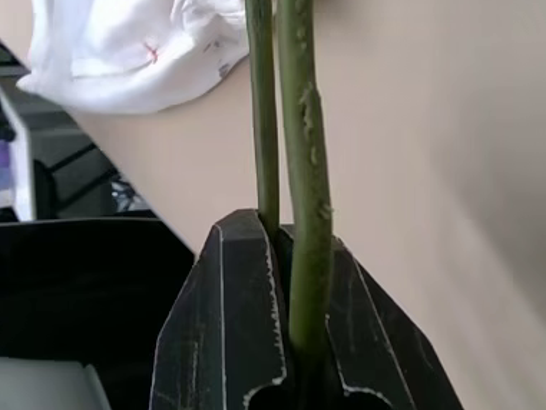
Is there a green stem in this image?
Yep.
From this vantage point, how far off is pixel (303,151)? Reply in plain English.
Pixel (303,151) lies at roughly 6.1 cm from the camera.
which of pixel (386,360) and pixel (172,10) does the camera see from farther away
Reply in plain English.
Comparing how far pixel (386,360) and pixel (172,10) are from the camera, the farther is pixel (172,10).
